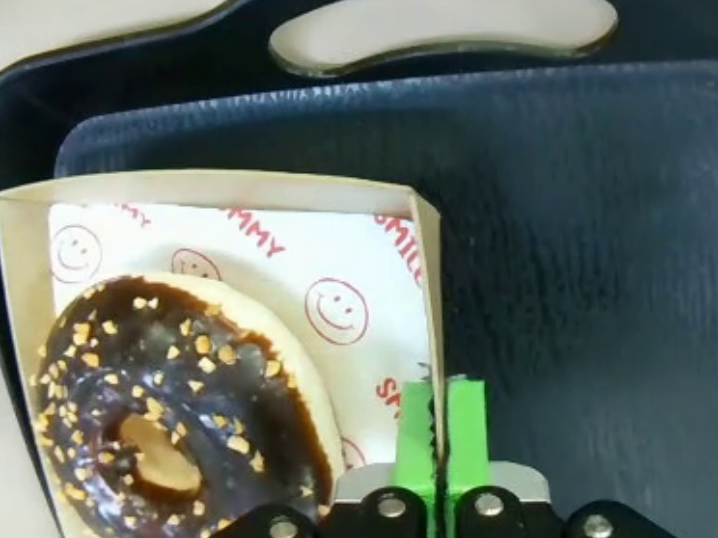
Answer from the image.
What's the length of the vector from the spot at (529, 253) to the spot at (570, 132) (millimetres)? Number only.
34
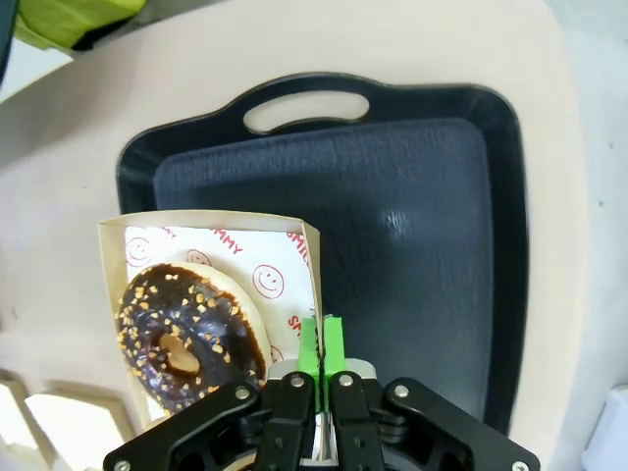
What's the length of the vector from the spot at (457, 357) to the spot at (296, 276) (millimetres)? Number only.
173
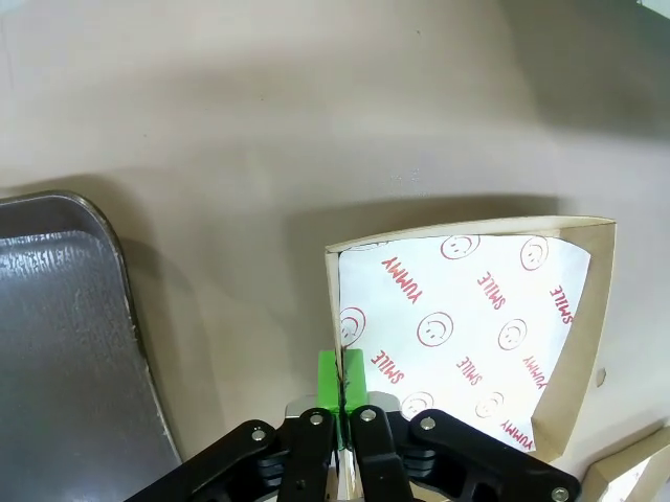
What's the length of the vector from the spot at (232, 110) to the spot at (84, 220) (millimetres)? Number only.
77
